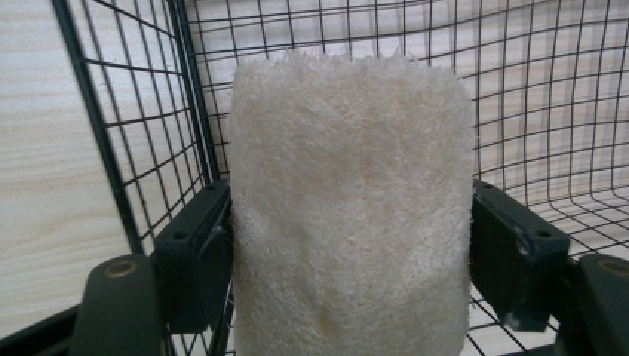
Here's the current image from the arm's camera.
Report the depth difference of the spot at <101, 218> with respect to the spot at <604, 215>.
About -3.9 cm
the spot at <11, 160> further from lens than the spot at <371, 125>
Yes
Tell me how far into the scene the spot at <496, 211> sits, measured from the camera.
About 7.7 cm
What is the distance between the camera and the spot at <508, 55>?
About 15.8 cm
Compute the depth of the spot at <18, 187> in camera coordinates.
About 14.3 cm
